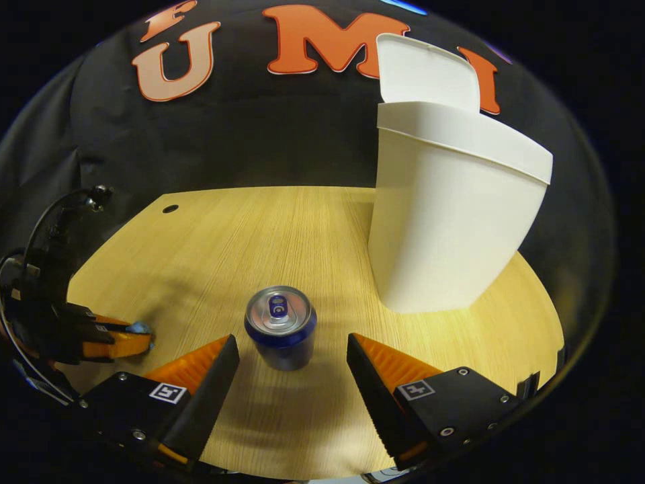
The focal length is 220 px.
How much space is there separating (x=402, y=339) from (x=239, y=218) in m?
0.431

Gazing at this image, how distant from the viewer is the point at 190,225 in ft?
1.474

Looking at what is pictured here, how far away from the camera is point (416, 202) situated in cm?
19.4

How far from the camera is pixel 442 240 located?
0.201 m

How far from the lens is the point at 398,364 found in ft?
0.330

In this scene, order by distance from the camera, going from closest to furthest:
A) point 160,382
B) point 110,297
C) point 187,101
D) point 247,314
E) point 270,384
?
1. point 160,382
2. point 247,314
3. point 270,384
4. point 110,297
5. point 187,101

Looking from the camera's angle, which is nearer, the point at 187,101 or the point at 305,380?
the point at 305,380

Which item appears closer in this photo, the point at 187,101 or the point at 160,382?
the point at 160,382

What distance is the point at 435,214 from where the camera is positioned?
0.186 m

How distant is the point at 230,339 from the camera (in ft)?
0.429

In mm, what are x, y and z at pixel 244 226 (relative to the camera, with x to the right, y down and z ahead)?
(-170, -40, 447)

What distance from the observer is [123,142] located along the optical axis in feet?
1.256

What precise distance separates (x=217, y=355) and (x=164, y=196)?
0.713m

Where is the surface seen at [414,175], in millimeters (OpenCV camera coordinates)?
(90, -72, 185)

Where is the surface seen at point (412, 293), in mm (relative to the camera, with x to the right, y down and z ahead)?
(118, 73, 254)

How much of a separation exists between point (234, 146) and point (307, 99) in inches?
9.96

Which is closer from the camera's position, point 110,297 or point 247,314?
point 247,314

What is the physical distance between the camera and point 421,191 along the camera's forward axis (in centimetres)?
18.4

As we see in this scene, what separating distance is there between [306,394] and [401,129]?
335 millimetres

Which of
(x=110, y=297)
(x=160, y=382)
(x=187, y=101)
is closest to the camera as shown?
(x=160, y=382)

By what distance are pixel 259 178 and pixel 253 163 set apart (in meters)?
0.057

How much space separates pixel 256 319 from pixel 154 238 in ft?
1.441

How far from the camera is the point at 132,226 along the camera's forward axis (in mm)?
443
